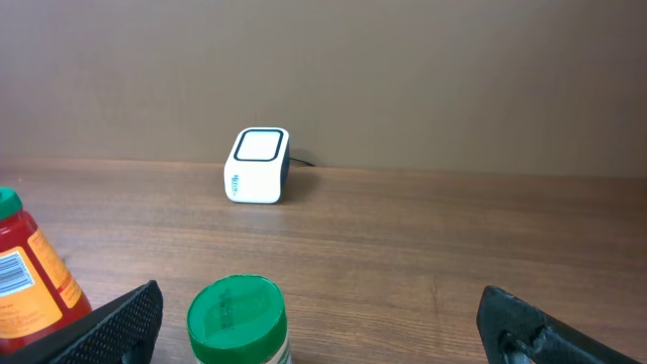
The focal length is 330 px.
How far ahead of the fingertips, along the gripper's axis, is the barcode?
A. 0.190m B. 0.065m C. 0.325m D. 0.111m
D.
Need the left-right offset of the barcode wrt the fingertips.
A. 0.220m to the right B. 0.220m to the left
B.
